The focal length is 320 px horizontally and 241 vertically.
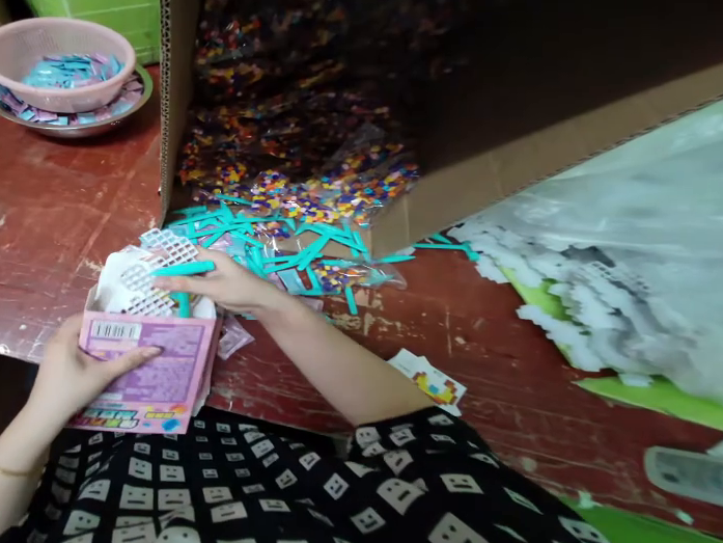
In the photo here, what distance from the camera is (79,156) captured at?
16.87 inches

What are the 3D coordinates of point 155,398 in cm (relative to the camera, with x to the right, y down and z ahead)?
(-18.9, 17.9, 29.5)

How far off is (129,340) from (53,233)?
31.3 centimetres

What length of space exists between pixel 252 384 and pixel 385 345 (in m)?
0.206

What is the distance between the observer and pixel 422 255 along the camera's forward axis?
2.191ft

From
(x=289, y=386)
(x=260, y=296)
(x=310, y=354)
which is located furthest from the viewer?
(x=289, y=386)

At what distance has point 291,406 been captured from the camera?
45.2cm

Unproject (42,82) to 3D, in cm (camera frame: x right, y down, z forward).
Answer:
(-50.8, -45.4, 36.5)

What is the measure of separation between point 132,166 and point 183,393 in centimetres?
49.7

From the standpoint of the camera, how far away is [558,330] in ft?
2.167

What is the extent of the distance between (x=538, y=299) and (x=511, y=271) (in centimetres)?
5.9

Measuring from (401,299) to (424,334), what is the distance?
0.068 metres

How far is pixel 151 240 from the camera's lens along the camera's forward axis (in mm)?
247

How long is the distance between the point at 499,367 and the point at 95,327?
1.823ft

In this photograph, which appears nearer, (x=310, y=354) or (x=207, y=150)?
(x=310, y=354)

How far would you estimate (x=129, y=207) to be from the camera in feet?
1.438

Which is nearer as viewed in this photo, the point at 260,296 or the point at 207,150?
the point at 260,296

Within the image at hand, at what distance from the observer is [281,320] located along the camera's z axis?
0.321 m

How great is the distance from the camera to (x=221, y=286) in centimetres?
27.9

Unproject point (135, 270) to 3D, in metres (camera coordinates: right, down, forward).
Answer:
(-0.186, 0.004, 0.247)

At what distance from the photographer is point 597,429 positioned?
64.3 cm

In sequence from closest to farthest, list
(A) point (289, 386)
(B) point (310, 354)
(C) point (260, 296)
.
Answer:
(C) point (260, 296) < (B) point (310, 354) < (A) point (289, 386)
